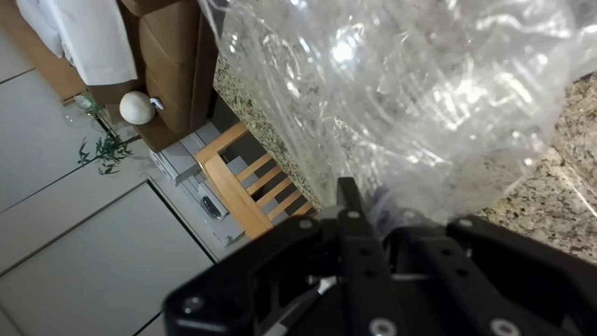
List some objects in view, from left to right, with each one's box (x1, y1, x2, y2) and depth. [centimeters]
- white blanket: [16, 0, 64, 58]; 284.1 cm
- white blanket: [40, 0, 137, 85]; 203.3 cm
- brown leather sofa: [89, 0, 218, 152]; 200.2 cm
- white ball: [119, 91, 155, 125]; 263.8 cm
- wooden chair: [195, 122, 312, 238]; 88.9 cm

